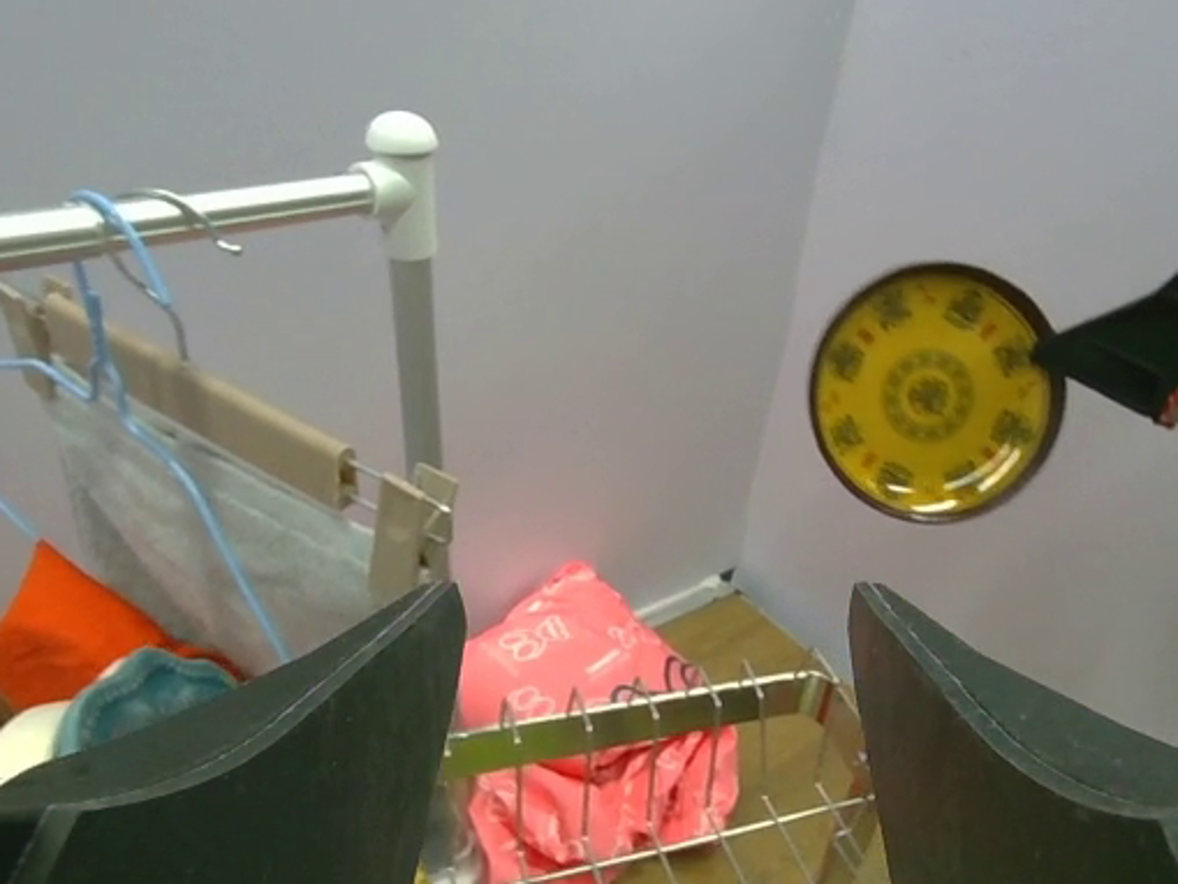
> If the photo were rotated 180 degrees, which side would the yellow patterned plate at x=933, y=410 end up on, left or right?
left
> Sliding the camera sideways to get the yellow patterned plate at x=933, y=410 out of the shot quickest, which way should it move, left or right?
left
